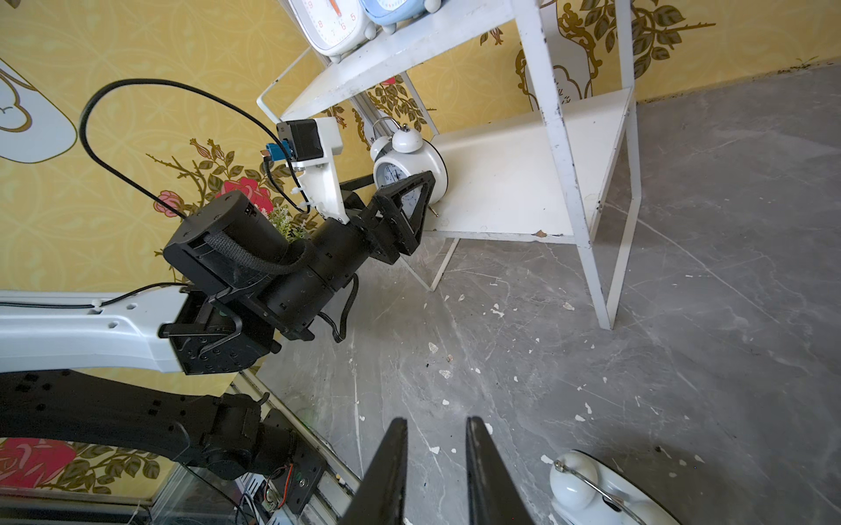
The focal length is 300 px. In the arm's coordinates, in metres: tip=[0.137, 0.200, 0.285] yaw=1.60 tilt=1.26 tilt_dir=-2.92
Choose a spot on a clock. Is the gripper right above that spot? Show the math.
Clock: at (337, 26)
Where the gripper would land: (561, 501)
Gap right in the image ≈ -0.066 m
Gap up in the image ≈ 0.337 m
Image right, in the arm's axes = (cos(yaw), sin(yaw)) = (cos(1.60), sin(1.60)) = (-0.029, 1.000)
Image up, in the arm's axes = (-sin(yaw), cos(yaw)) = (-1.000, -0.029)
Move = gap right × image right + gap up × image up = -0.066 × (-0.029, 1.000) + 0.337 × (-1.000, -0.029) = (-0.335, -0.076) m
New position = tip + move = (0.137, 0.200) + (-0.335, -0.076) = (-0.198, 0.124) m
Length of the move = √((-0.335)² + (-0.076)²) = 0.344 m
Lined up (within 0.02 m)? 0.344 ≥ 0.02, so no
